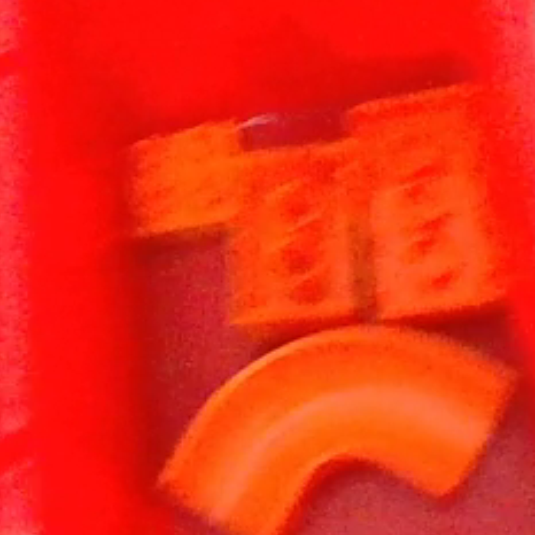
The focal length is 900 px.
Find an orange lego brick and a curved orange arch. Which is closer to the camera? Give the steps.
Orange lego brick: at (182, 182), depth: about 25.9 cm
Curved orange arch: at (400, 400), depth: about 22.1 cm
Depths: 22.1 < 25.9
Closer: curved orange arch
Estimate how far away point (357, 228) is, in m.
0.238
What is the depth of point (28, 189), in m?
0.190
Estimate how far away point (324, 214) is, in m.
0.240
